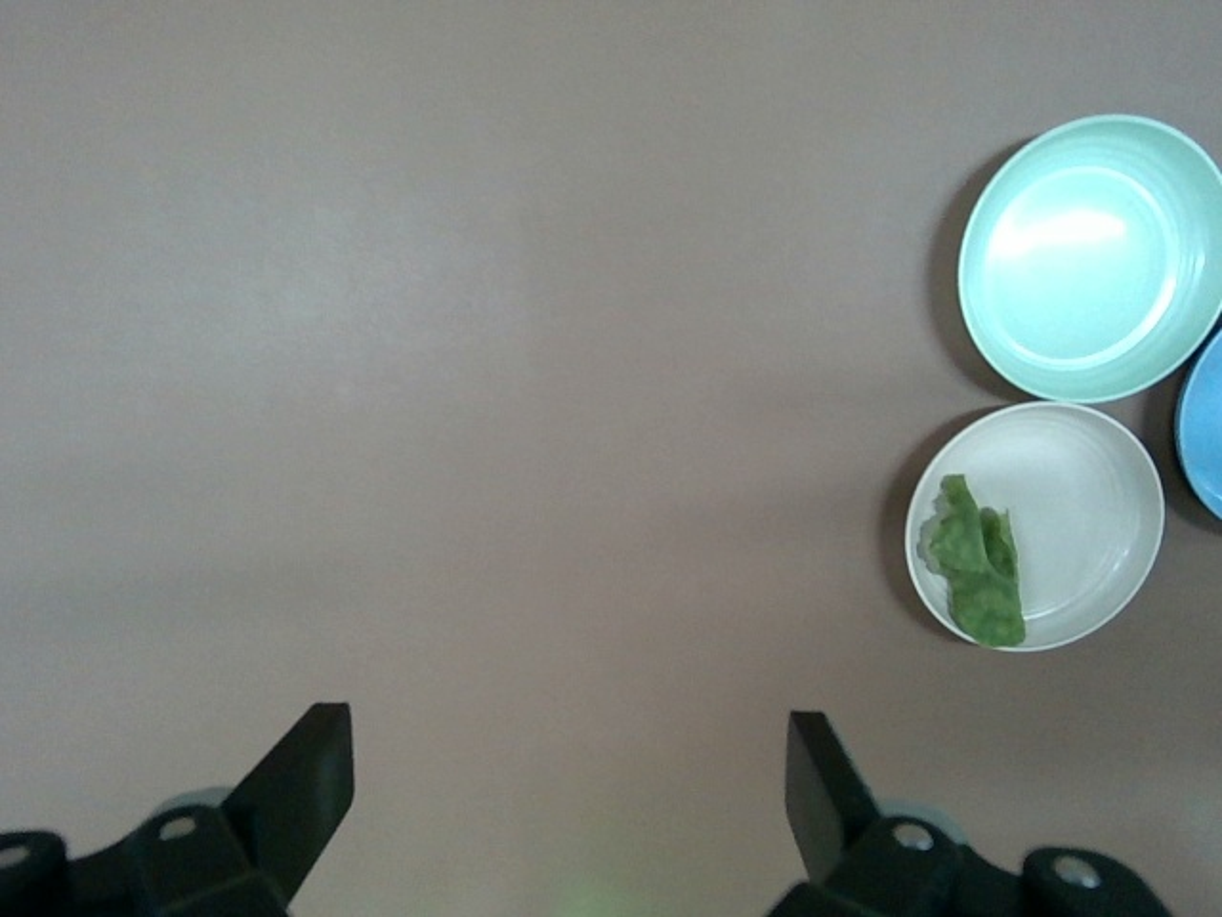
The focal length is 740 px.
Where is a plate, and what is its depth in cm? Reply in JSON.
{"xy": [1093, 239], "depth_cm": 53.9}
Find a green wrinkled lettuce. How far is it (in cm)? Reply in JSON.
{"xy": [969, 549], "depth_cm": 55.4}
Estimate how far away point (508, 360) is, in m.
0.558
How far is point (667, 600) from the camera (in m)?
0.596
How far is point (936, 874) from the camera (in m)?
0.097
